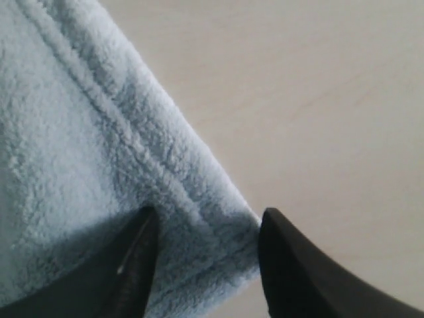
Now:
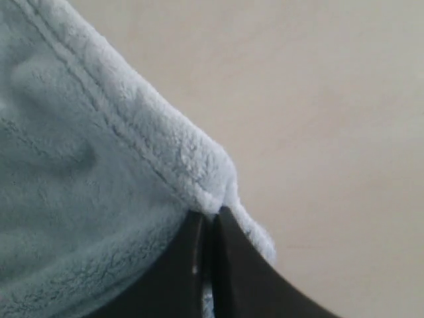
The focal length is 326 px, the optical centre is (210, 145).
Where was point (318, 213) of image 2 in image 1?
[386, 214]
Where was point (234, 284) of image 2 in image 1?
on the gripper
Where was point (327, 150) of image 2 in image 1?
[421, 113]
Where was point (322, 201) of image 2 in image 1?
[396, 195]
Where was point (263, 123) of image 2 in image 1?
[324, 56]
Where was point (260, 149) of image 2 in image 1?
[310, 104]
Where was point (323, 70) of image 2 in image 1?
out of view
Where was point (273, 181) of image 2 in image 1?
[325, 160]
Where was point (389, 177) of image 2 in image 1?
out of view
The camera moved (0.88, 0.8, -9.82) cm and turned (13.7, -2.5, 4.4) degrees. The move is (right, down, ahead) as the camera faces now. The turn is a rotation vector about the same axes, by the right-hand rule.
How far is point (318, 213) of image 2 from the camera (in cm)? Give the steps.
In image 1: (386, 214)
Lens distortion: small
With the camera's turn undone = (386, 214) rotated by (-13.7, 2.5, -4.4) degrees = (429, 288)
Parallax in x = 429 - 318 = 111 px
Pixels from centre = 429 - 210 = 219 px
Depth = (focal length × move right - pixels from centre × move ahead) / parallax = (326 × 0.88 - 219 × (-9.82)) / 111 = (286.88 - (-2150.58)) / 111 = 2437.46 / 111 = 22.0 cm
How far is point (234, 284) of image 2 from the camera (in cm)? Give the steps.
In image 1: it moves with the camera, so can't triangulate
Estimated depth ≈ 7.1 cm
